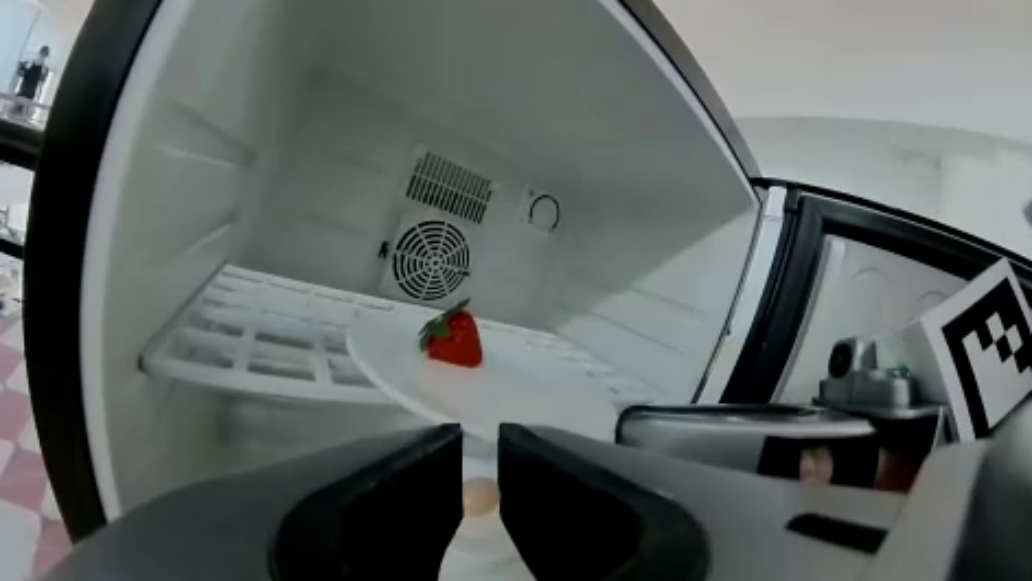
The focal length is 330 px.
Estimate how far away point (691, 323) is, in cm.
26.8
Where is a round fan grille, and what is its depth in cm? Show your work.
Position in the image: (430, 255)
Edge pixels: (430, 222), (430, 299)
Span in pixels = 299 - 222 = 77 px
Real span ≈ 7.6 cm
Distance = focal length × real span / span in pixels = 330 × 7.6 / 77 = 32.6 cm
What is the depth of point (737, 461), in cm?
9.2
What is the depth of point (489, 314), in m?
0.378
